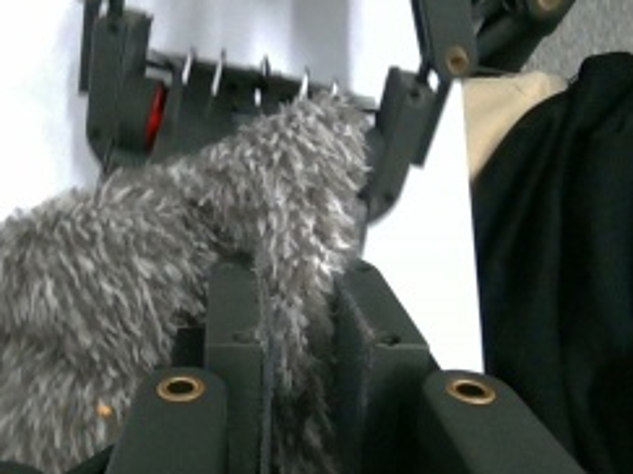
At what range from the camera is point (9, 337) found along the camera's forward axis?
0.088m

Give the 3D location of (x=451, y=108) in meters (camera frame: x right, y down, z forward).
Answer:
(0.046, -0.045, 0.208)

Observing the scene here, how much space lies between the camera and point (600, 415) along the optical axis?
0.267 meters

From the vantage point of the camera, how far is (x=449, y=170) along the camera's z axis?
20.0cm

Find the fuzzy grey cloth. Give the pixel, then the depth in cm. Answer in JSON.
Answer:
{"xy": [79, 300], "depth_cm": 8.8}

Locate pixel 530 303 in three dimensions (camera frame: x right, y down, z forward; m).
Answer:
(0.097, 0.031, 0.276)

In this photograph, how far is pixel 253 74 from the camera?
16.0 centimetres

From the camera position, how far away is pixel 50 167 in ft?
0.528

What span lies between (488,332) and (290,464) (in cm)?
21.1

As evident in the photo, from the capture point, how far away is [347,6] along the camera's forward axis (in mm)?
208

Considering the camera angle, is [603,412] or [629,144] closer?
[603,412]

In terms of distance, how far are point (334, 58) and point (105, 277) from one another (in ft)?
0.445

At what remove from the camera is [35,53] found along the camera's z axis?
0.170 m

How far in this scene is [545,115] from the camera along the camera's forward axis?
342 millimetres

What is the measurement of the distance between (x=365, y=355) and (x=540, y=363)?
0.216 meters

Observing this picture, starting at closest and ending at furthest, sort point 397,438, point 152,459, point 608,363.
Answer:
point 152,459
point 397,438
point 608,363

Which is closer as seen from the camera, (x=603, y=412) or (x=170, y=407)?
(x=170, y=407)

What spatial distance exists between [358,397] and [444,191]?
130 mm
